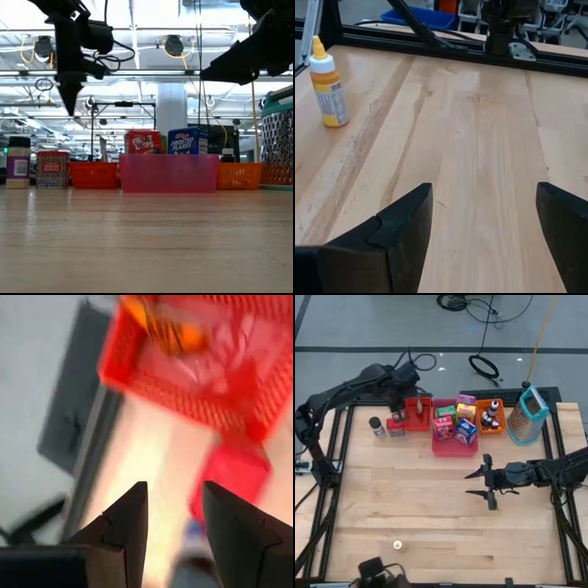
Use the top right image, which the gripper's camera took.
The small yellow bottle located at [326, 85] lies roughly 29.4 centimeters from the fingertips.
